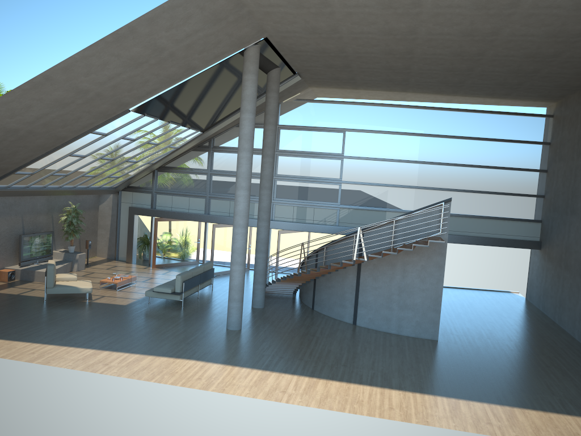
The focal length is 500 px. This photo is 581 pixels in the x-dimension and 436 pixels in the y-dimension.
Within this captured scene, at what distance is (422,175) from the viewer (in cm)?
1793

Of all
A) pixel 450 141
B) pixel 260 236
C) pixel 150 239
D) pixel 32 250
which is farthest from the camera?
pixel 150 239

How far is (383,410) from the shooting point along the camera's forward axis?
28.0 feet

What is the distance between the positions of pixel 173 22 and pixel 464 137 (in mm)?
11814

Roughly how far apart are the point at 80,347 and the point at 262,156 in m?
6.96

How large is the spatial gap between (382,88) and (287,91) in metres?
3.22

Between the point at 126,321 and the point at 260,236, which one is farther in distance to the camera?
the point at 260,236

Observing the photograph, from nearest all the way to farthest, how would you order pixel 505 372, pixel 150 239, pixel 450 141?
pixel 505 372 < pixel 450 141 < pixel 150 239

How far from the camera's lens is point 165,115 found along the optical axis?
1410 cm

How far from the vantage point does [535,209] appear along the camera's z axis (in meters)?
18.0

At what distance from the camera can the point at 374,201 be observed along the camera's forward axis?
18.1 m

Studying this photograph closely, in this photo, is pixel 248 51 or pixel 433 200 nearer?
pixel 248 51

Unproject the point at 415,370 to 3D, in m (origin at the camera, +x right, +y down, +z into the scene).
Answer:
(2.62, 3.20, 10.53)

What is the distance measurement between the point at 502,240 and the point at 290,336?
954cm

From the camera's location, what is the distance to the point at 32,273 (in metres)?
16.0

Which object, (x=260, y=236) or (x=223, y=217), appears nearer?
(x=260, y=236)

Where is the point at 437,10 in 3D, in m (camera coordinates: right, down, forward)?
(2.74, -3.86, 9.37)

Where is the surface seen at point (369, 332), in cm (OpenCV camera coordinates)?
(206, 297, 1308)

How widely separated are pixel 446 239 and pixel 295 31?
618 centimetres

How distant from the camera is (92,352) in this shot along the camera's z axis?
10.3 m

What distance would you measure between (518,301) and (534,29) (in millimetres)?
11318

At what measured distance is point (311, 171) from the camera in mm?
18236

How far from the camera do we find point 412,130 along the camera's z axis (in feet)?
58.6
